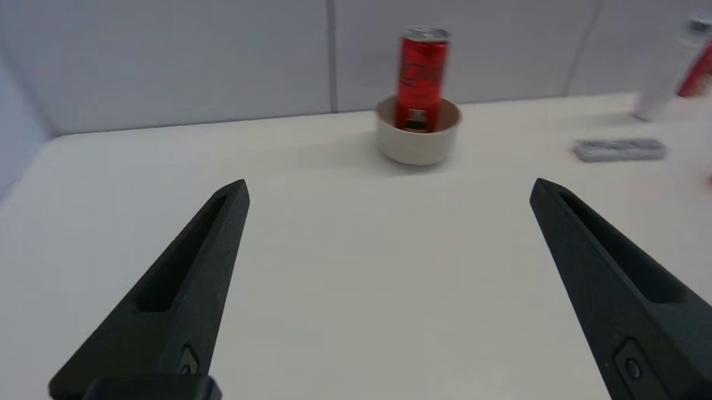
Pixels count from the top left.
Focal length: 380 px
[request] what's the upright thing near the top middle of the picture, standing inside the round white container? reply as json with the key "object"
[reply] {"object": "can"}
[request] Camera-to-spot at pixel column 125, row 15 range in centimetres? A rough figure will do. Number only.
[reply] 47
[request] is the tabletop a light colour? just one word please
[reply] yes
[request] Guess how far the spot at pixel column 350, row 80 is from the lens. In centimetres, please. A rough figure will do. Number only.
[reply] 58
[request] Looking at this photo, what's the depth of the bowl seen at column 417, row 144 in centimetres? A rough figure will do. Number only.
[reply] 47
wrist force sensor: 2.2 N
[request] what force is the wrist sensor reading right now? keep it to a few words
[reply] 2.2 N
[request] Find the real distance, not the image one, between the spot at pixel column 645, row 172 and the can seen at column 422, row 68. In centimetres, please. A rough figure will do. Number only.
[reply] 33
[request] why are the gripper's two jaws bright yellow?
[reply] they aren't, they're dark grey
